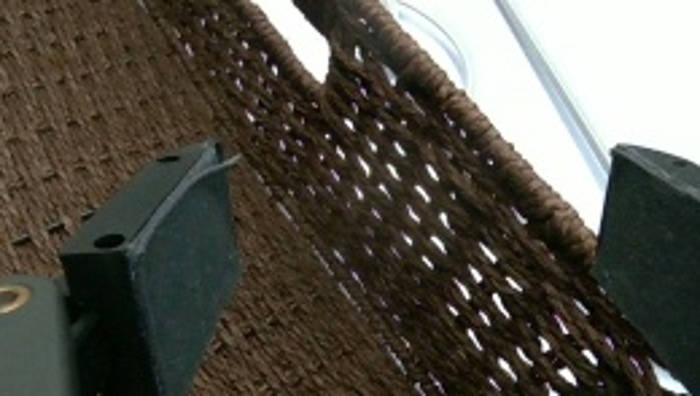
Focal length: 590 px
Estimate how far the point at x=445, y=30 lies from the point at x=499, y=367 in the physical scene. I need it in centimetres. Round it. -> ~25 cm
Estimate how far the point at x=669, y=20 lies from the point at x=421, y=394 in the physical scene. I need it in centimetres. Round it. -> ~37 cm
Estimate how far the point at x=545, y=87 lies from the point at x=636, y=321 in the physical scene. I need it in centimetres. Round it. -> ~29 cm
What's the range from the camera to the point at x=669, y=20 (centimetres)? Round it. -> The depth is 44 cm.
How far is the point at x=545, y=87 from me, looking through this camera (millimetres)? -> That's 360 mm.
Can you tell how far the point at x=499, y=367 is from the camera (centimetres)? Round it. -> Somewhere near 18 cm.
